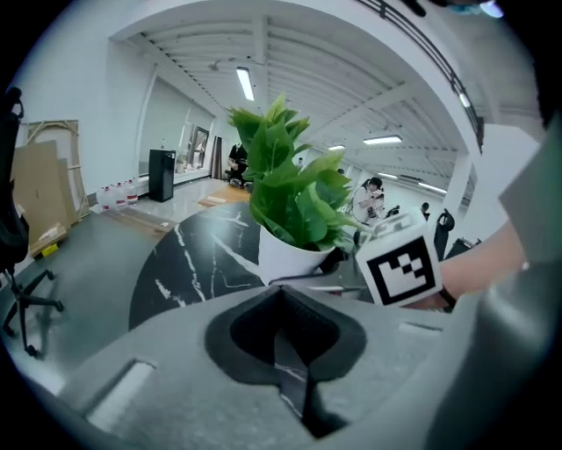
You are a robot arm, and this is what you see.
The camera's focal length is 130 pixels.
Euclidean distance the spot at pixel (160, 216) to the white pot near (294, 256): 8.3 feet.
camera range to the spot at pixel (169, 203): 7.2 feet.
